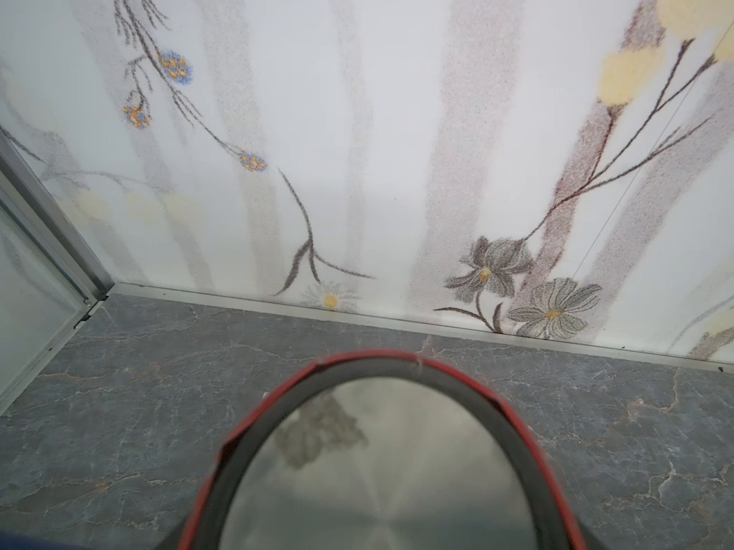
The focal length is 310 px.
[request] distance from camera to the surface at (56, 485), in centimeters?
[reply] 26.4 cm
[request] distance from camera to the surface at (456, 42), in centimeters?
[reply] 21.7 cm
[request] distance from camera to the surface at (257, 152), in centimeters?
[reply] 28.9 cm
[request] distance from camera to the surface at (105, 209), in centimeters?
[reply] 35.1 cm
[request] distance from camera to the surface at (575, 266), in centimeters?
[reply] 32.7 cm
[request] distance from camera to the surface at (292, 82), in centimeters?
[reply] 24.7 cm
